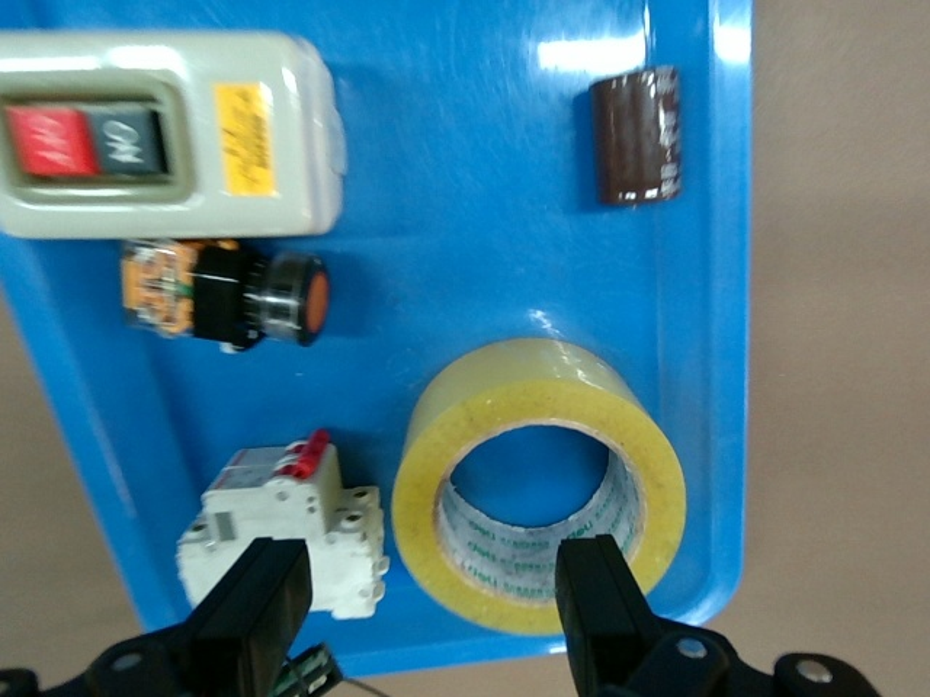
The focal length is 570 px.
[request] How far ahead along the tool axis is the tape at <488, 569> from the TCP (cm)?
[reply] 6.3 cm.
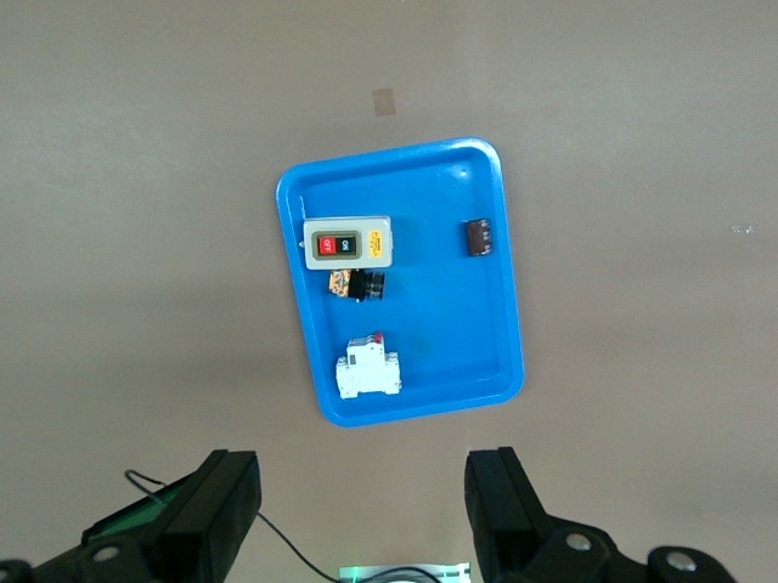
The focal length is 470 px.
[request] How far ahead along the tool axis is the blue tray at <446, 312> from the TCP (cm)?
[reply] 44.2 cm.
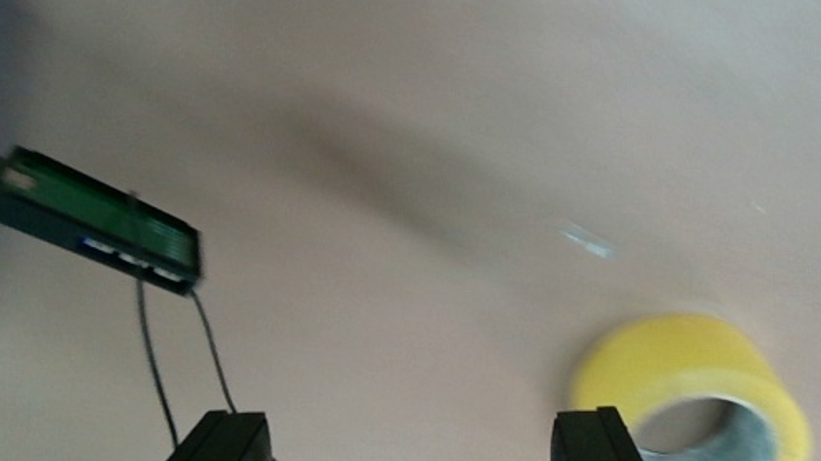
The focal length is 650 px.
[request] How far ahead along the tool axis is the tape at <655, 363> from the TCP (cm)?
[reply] 14.2 cm.
